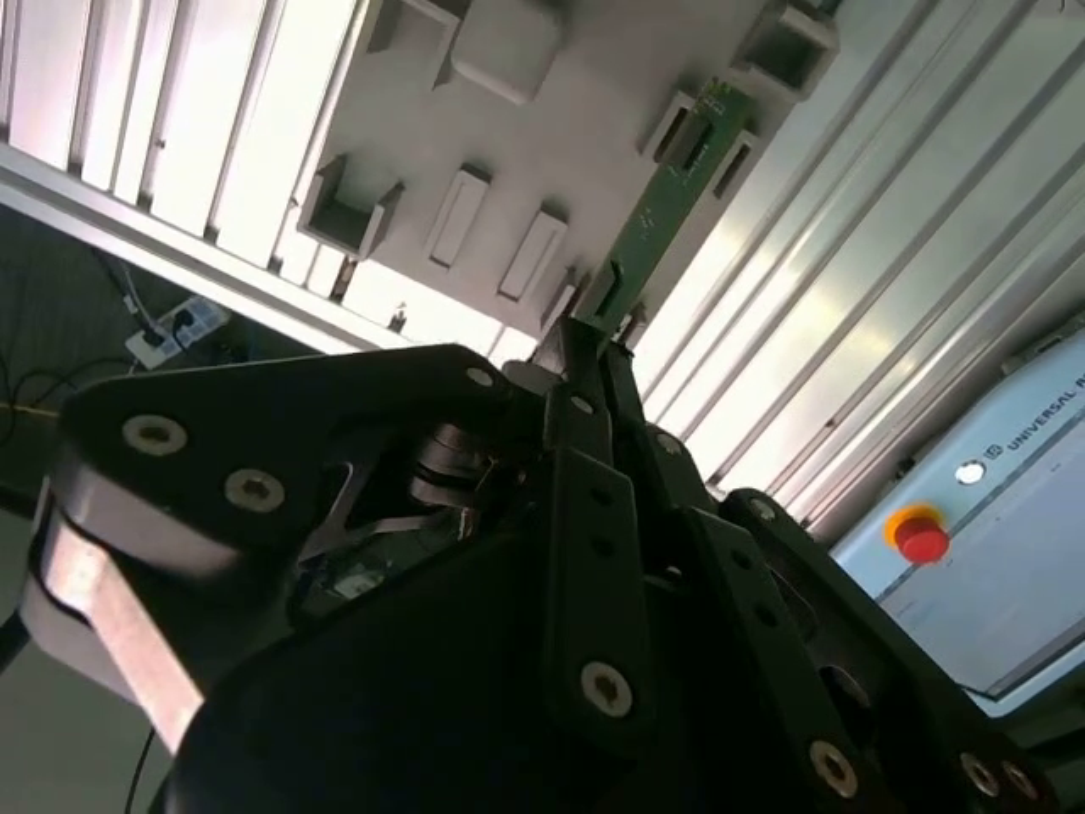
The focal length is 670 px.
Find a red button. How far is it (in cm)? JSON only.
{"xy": [921, 538], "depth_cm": 40.9}
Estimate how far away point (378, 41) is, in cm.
30.9
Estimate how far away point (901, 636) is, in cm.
10.0
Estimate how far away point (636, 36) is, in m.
0.322
